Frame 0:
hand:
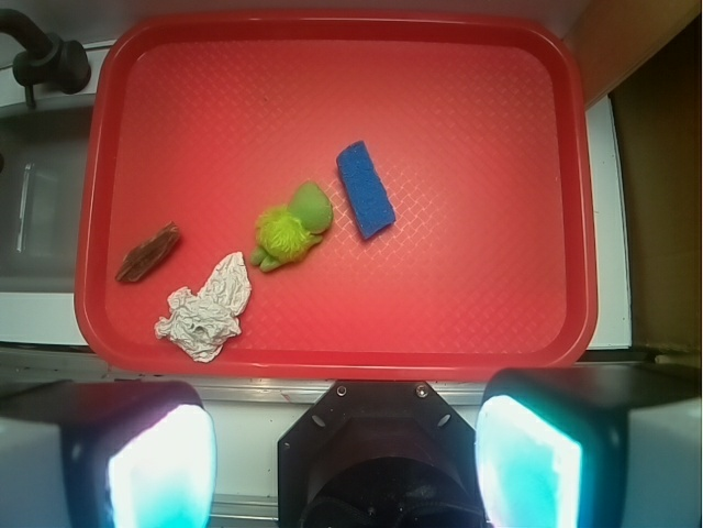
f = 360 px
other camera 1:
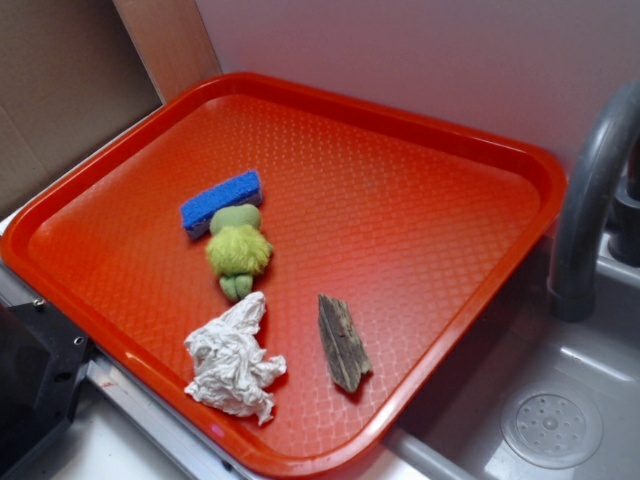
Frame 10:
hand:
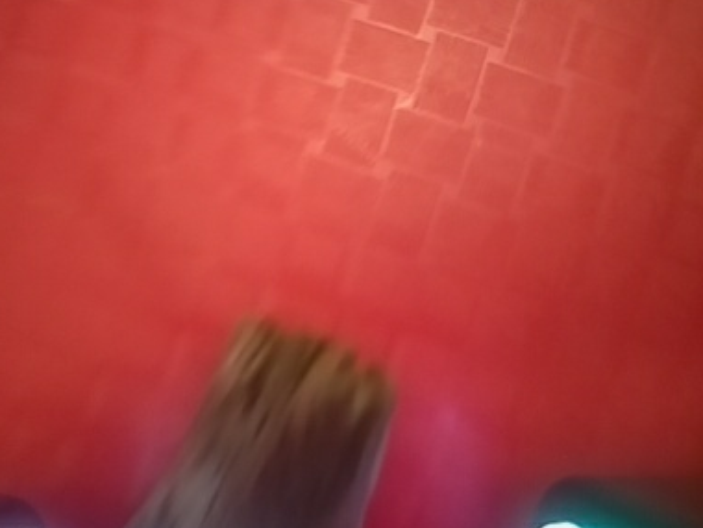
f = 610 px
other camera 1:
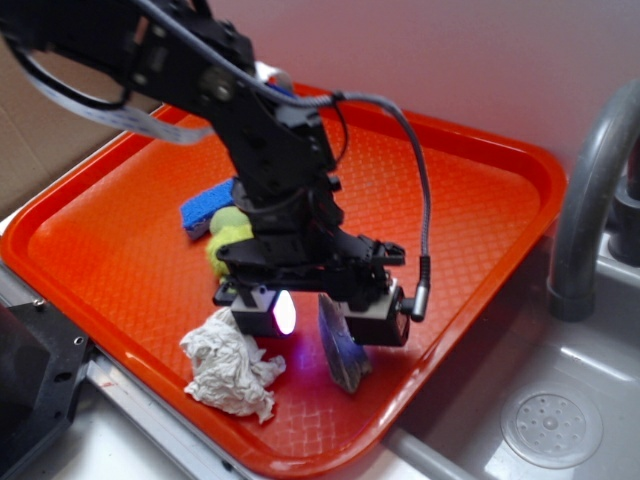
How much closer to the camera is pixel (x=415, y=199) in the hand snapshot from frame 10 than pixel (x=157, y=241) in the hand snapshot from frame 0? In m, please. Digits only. 0.214
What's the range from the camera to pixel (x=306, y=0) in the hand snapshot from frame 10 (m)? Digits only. 0.099
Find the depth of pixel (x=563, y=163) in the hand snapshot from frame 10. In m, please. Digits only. 0.100
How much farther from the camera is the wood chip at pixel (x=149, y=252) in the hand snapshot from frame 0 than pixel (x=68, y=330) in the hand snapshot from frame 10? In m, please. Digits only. 0.222
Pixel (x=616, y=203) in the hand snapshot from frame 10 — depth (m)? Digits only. 0.101
